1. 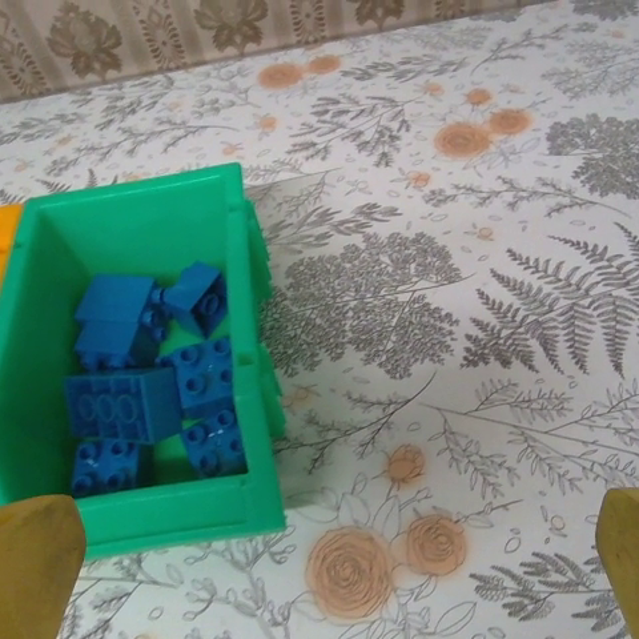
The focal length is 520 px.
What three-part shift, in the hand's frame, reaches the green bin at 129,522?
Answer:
Left: 87 millimetres; down: 98 millimetres; forward: 92 millimetres
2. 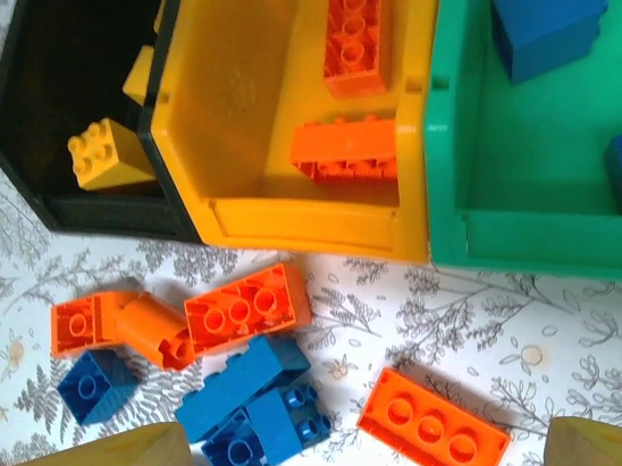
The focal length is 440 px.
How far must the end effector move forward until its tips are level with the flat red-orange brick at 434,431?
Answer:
Around 84 millimetres
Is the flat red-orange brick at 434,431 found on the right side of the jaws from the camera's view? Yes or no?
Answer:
Yes
